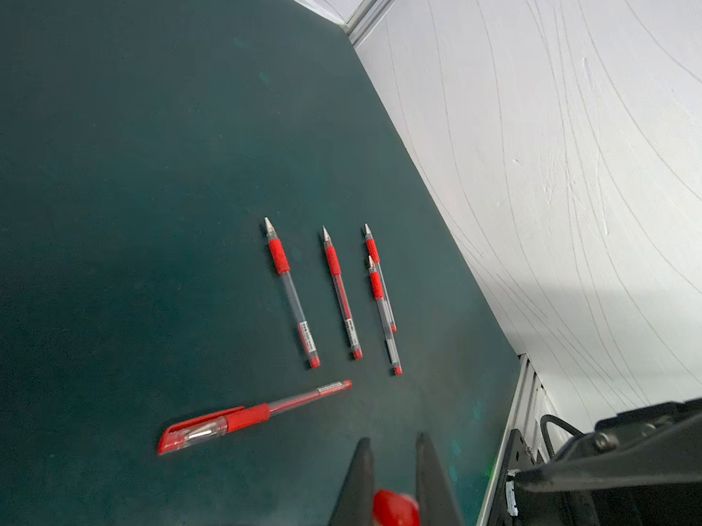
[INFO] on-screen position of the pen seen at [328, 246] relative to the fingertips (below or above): above
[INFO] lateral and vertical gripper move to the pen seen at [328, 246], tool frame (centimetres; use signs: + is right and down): -6, 4
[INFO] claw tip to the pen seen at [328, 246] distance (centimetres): 27
